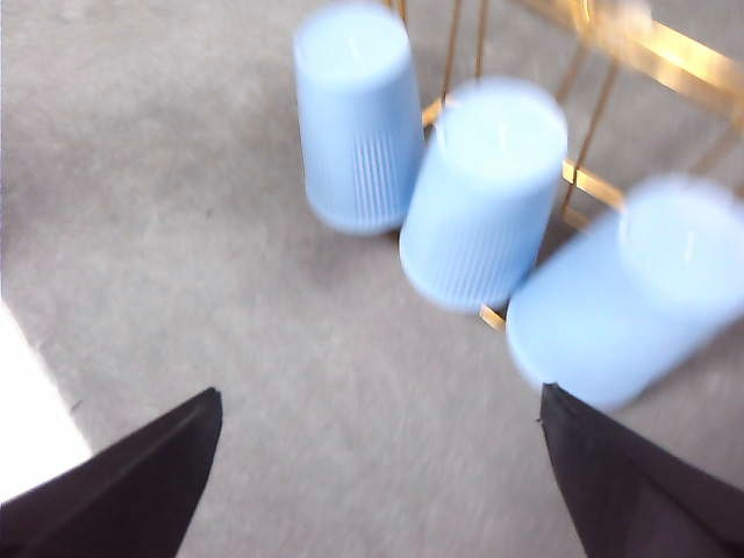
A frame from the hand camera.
Can you see if the cupholder at (673, 52) is left of the fingertips? Answer yes or no.
Answer: no
Can you see if the cups at (489, 192) is left of the fingertips? Answer yes or no.
Answer: no
Teleop question: on the wrist feed, do I drive up or down to aim at the cups at (489, 192)?
Answer: up
How far forward until the jaws are level with the cupholder at (673, 52), in m?
Answer: 0.116
How far past the fingertips, in the pointing direction, is the cups at (489, 192), in m?
Answer: 0.113
